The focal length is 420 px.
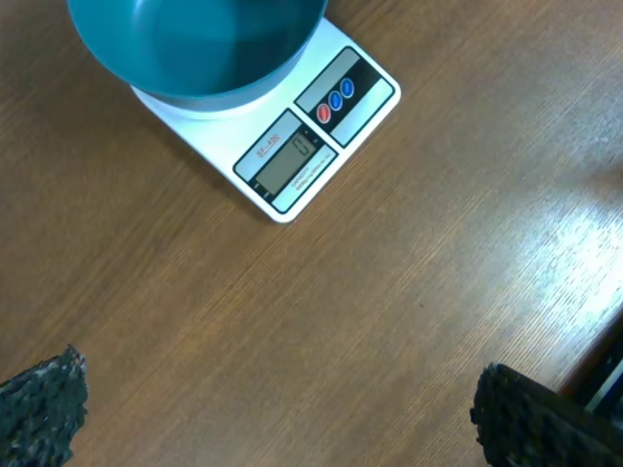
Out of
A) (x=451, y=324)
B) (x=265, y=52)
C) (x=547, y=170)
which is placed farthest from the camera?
(x=547, y=170)

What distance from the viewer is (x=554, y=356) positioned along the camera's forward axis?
347 mm

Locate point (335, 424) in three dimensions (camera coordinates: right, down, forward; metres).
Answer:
(0.018, 0.149, 0.328)

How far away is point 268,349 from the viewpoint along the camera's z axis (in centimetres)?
33.2

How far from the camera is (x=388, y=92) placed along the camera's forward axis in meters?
0.350

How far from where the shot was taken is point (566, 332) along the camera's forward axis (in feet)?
1.149

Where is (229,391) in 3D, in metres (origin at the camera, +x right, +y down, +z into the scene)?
(-0.065, 0.123, 0.326)

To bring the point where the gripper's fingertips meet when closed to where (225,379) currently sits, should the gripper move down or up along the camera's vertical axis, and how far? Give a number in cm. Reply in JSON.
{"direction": "down", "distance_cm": 8.1}

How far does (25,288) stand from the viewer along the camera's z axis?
32.5 cm

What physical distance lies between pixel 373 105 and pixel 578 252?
0.209 metres

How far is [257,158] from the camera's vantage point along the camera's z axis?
0.331m

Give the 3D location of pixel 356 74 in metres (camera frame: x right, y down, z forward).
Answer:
(0.036, -0.130, 0.346)

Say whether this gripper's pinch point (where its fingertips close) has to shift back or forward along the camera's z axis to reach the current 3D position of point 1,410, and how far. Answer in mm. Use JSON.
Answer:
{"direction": "back", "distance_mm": 29}

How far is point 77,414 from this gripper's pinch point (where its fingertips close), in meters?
0.046

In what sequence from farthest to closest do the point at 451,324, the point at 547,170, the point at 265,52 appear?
the point at 547,170 > the point at 451,324 > the point at 265,52

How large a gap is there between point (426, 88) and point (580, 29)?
0.153 m

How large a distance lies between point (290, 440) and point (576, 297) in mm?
259

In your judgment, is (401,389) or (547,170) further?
(547,170)

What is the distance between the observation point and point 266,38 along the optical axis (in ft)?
1.055

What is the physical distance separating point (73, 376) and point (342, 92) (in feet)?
0.998

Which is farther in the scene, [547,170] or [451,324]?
[547,170]

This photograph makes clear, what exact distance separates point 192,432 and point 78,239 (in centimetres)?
18.0

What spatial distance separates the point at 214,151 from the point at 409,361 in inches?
8.90

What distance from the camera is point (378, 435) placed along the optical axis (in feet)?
1.080

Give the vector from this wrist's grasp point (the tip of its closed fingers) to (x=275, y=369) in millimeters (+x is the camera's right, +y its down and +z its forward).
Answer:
(-22, 73, 235)

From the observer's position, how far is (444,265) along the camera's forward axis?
350mm

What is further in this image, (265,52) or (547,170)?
(547,170)
